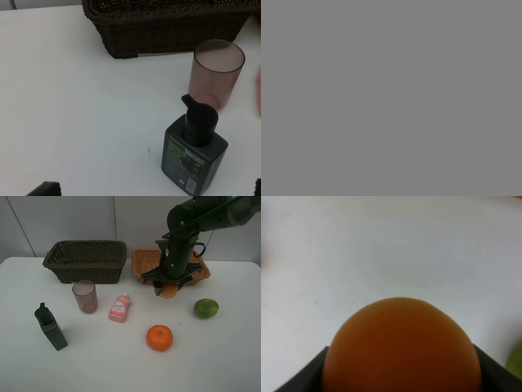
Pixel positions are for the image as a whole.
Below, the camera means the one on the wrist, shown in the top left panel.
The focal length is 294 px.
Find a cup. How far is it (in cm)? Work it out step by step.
Position in the image: (218, 73)
Opposite edges: (192, 62), (235, 81)
Size in the image = √((235 - 192)² + (81 - 62)²) = 47 px
True size ≈ 6.9 cm
Distance = focal length × true size / size in the image = 294 × 6.9 / 47 = 43.2 cm
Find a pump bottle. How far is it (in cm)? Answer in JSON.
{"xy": [193, 151], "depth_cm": 31.7}
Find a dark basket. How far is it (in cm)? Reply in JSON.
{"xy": [171, 24], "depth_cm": 50.4}
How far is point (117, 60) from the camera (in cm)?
57.0
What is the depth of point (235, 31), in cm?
54.4
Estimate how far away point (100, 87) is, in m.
0.525
